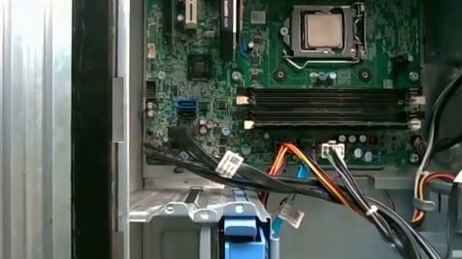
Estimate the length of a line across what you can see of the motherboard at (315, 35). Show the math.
Actual span ≈ 24.3 cm
Edge pixels: (147, 35), (419, 35)
Span in the image = 419 - 147 = 272 px
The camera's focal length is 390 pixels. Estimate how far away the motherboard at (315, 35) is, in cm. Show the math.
Depth = focal length * actual span / span in the image = 390 * 24.3 / 272 = 34.8 cm
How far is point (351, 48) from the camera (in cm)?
33.7
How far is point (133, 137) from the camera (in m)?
0.304
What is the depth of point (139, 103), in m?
0.328
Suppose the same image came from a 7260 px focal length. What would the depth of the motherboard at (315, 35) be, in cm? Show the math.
Depth = focal length * actual span / span in the image = 7260 * 24.3 / 272 = 648.6 cm
